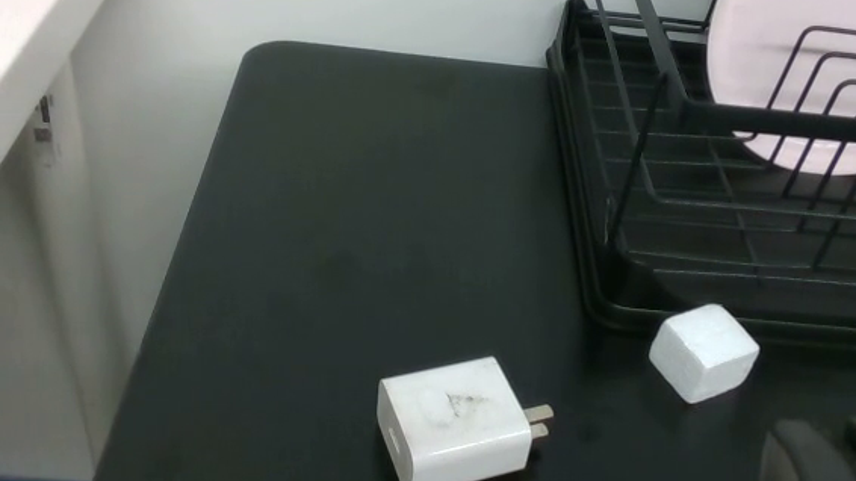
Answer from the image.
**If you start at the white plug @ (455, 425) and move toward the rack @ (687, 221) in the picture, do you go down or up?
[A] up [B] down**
A

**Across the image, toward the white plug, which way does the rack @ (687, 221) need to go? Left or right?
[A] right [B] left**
B

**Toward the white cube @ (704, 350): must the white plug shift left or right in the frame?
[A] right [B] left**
A

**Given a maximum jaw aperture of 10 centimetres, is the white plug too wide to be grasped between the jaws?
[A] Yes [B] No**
B

